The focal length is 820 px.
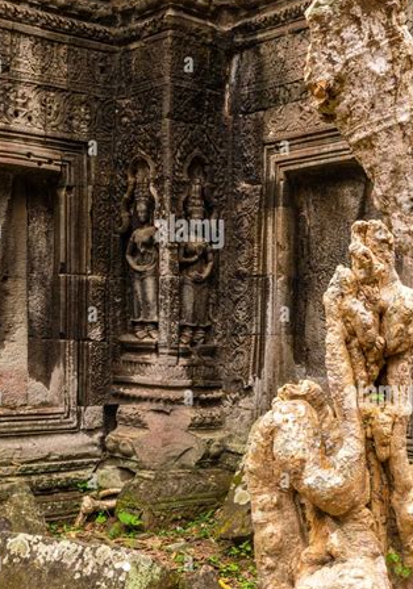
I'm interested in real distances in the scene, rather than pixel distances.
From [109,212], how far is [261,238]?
135cm

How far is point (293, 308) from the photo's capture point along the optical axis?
662cm

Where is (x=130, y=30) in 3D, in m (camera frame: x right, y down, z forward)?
(-0.64, -2.24, 6.90)

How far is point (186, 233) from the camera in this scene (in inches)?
262

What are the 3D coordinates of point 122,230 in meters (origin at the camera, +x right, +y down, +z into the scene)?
(-0.70, -0.54, 6.92)

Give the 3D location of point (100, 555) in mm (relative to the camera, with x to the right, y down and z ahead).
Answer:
(-549, 1349, 4313)

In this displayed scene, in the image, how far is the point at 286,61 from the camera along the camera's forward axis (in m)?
6.44

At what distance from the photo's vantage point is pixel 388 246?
3419mm

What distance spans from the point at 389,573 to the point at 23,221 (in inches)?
177

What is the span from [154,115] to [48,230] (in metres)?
1.32

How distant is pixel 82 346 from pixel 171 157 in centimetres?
173

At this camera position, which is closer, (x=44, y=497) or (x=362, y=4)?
(x=362, y=4)

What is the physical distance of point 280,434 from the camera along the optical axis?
10.7 ft

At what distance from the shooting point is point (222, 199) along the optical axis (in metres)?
6.89

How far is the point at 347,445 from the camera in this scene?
3.18 meters

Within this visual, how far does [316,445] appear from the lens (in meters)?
3.26

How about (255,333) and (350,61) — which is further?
(255,333)

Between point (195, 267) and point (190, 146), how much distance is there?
99 cm

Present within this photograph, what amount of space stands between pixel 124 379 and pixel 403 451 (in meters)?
3.87

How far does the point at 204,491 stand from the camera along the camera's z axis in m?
6.24

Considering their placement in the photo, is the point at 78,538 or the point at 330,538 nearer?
the point at 330,538
